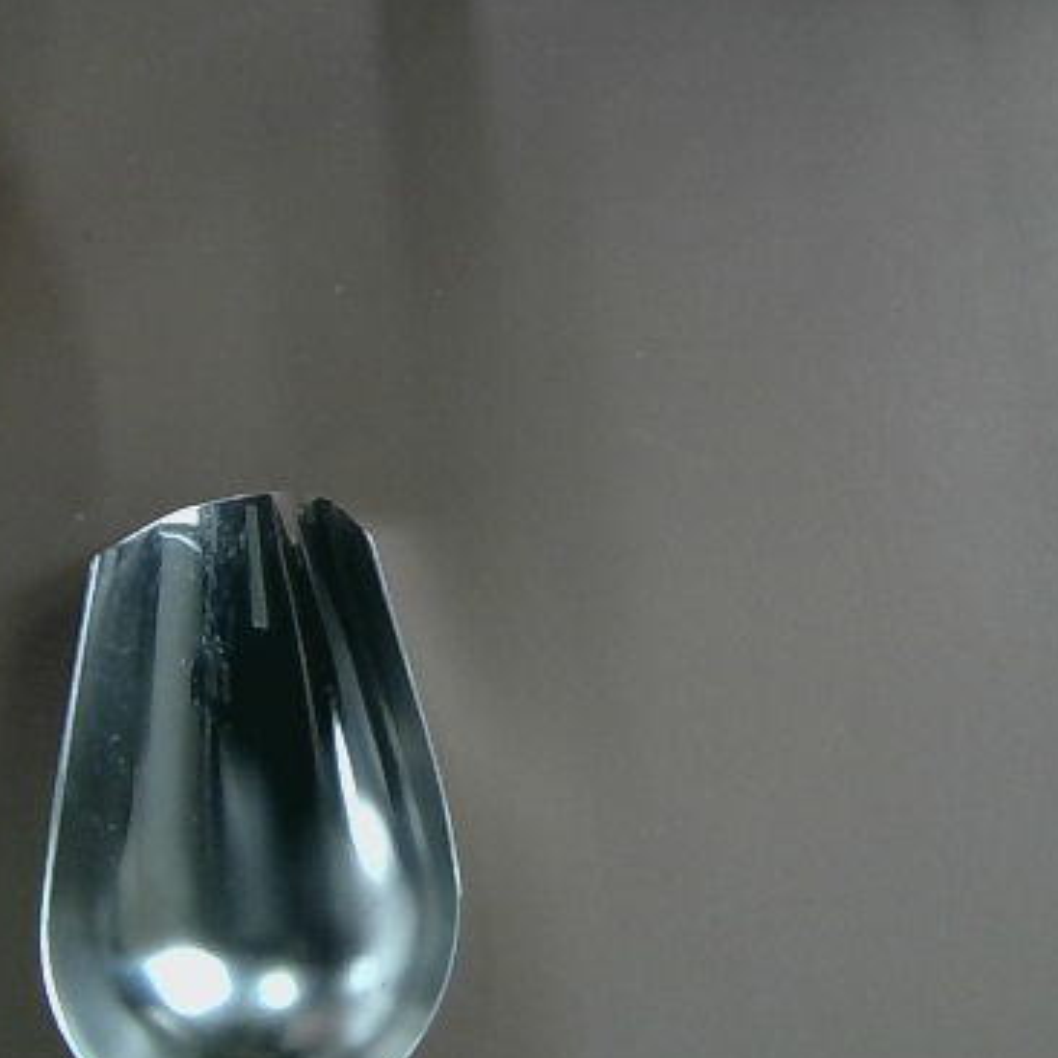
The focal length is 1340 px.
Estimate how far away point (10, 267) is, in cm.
34.8
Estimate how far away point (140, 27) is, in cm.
34.8
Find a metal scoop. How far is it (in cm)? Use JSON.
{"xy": [250, 894], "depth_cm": 31.5}
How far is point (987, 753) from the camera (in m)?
0.339
